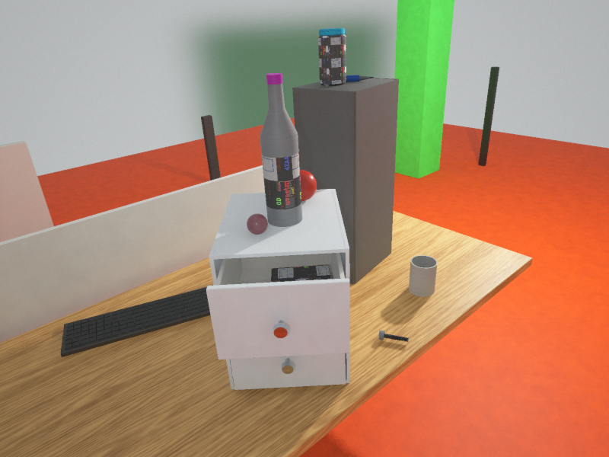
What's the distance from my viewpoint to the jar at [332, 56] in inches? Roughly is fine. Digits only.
44
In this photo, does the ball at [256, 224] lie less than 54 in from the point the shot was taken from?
yep
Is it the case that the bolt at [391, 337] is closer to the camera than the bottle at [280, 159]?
nope
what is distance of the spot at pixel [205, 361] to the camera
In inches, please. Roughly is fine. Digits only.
41
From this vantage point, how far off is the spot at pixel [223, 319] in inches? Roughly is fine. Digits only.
30
